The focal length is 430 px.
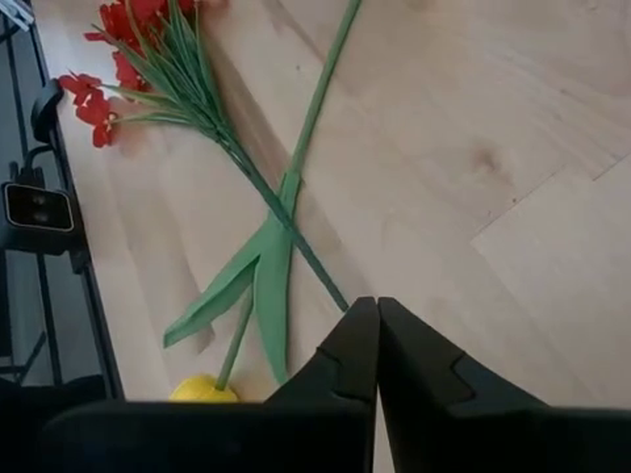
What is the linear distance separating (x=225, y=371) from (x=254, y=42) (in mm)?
197

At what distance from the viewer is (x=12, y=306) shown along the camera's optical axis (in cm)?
221.2

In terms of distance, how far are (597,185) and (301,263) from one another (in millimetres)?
133

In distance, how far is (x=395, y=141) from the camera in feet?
0.65

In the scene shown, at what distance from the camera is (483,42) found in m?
0.18

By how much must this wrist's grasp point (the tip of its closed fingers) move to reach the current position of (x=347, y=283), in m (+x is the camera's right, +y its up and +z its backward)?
(-0.001, -0.003, -0.092)

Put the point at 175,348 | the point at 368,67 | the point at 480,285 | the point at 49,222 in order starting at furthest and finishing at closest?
the point at 49,222
the point at 175,348
the point at 368,67
the point at 480,285

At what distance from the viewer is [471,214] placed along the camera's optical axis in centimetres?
17.1

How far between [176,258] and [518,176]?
20.5cm

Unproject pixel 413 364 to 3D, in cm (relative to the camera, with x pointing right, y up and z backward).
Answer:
(1.6, -2.1, -6.9)

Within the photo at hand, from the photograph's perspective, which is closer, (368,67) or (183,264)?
(368,67)

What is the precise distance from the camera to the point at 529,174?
160 millimetres

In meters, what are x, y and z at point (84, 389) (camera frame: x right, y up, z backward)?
(-0.164, -0.109, -0.309)

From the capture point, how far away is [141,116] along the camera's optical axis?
325 millimetres

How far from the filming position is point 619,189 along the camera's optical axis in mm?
142

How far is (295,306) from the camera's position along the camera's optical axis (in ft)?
0.71

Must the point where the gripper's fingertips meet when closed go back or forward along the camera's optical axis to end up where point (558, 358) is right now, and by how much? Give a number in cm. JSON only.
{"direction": "forward", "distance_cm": 3.7}

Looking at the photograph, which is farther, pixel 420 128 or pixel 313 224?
pixel 313 224

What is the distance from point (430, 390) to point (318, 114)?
0.19m

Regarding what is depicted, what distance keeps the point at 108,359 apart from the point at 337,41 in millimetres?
255

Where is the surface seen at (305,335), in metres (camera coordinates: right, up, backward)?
(-0.004, -0.049, -0.209)

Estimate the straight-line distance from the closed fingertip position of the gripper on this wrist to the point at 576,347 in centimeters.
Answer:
8.5

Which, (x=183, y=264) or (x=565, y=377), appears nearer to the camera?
(x=565, y=377)

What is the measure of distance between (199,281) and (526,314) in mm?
183

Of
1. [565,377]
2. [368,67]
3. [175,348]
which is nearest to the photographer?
[565,377]

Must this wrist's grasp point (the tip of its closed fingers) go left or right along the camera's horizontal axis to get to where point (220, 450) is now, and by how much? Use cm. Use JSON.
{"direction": "left", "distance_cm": 2.4}

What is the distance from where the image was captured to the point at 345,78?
0.726ft
